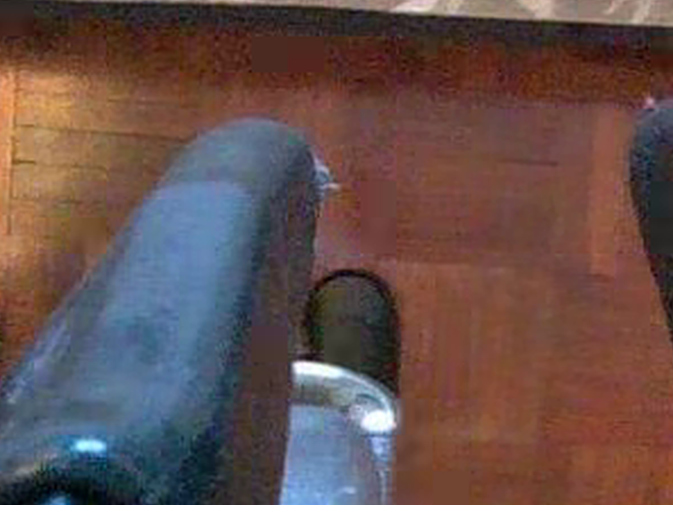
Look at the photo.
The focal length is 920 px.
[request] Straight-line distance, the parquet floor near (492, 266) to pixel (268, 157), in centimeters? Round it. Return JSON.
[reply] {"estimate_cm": 59}
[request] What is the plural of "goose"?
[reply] Geese.
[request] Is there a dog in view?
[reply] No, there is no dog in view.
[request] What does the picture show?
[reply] A blurry downward view shows a large dark gripper finger over a reddish-brown wooden floor, with a dark rounded object and a shiny, pale, clear-looking item beside it.
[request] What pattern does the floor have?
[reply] It has a pattern of wooden strips laid in blocks.
